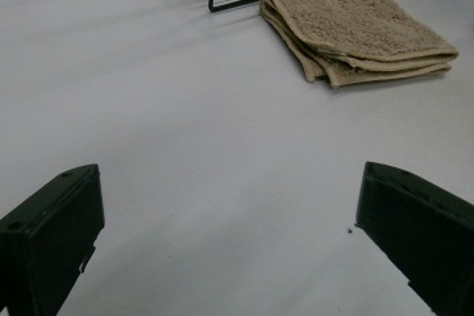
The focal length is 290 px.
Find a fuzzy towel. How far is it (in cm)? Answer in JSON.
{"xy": [356, 41], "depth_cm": 22.3}
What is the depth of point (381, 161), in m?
0.169
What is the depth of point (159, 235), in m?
0.129
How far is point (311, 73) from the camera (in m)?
0.214
